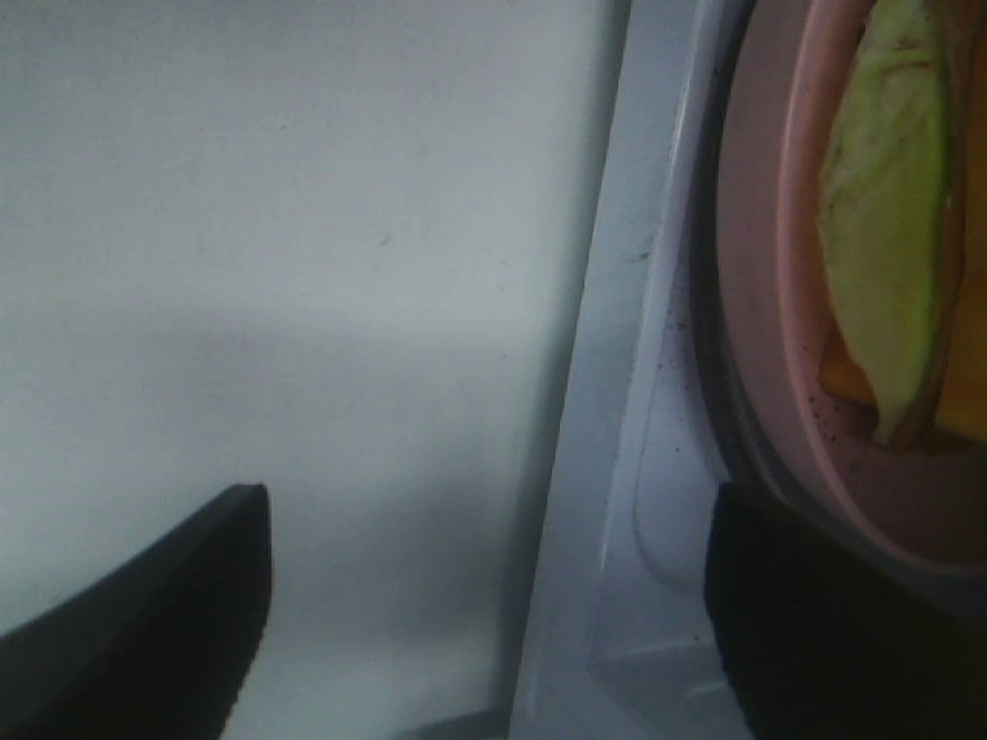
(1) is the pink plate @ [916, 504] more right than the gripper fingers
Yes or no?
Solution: yes
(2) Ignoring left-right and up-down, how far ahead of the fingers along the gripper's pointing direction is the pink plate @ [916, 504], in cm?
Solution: 7.5 cm
